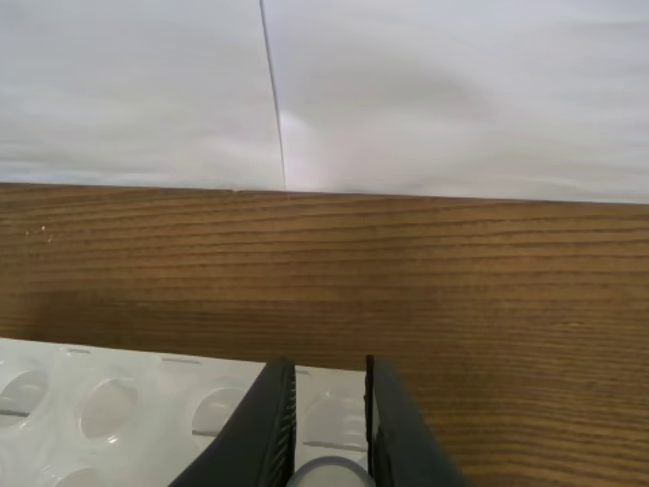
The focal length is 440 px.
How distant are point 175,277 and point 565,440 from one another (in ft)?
0.70

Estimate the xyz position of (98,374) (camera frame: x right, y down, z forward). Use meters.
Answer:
(-0.064, 0.037, 0.126)

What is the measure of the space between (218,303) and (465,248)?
145mm

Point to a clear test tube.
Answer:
(330, 472)

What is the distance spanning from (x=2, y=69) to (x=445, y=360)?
273 millimetres

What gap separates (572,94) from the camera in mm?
215

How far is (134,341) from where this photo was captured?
0.750 ft

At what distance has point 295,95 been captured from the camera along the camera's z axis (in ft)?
0.76

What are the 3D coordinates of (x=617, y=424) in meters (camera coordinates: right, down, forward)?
(0.133, 0.082, 0.196)

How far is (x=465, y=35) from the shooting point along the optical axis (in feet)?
0.65

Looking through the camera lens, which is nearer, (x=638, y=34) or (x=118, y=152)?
(x=638, y=34)

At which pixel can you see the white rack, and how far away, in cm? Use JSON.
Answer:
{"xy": [64, 407], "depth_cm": 12.0}

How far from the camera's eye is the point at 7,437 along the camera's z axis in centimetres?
11.5

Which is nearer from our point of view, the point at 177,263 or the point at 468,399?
the point at 468,399

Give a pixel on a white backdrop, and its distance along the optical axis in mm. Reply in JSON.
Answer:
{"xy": [441, 95], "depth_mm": 222}

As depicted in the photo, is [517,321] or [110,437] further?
[517,321]

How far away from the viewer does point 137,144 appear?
267 millimetres

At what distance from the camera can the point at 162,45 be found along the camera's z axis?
8.41 inches

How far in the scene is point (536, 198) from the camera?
275 mm

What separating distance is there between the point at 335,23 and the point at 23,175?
0.23m
